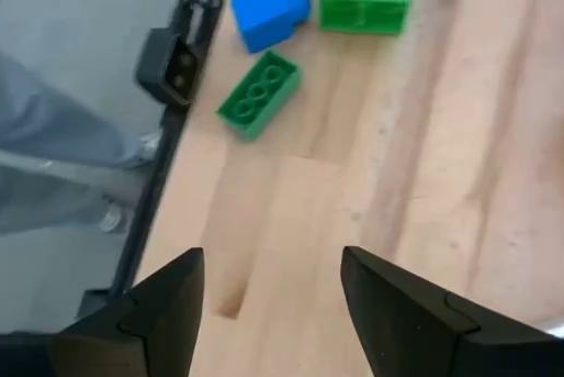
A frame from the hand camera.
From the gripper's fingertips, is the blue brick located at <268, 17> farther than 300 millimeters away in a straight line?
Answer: no
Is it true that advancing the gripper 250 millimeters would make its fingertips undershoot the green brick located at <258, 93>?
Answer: no
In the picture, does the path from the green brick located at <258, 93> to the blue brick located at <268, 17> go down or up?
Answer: up
